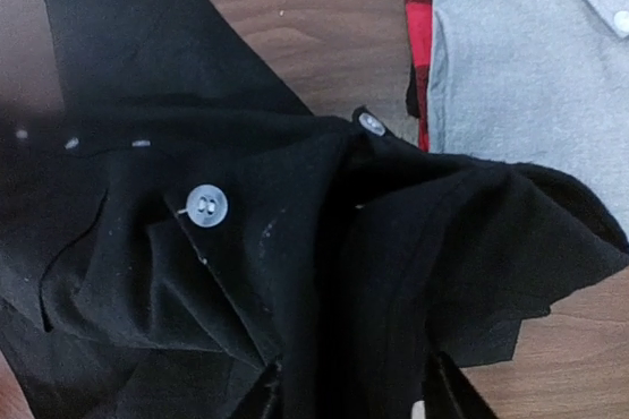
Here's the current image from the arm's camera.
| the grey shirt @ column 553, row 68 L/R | Right |
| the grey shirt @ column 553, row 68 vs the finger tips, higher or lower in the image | Higher |
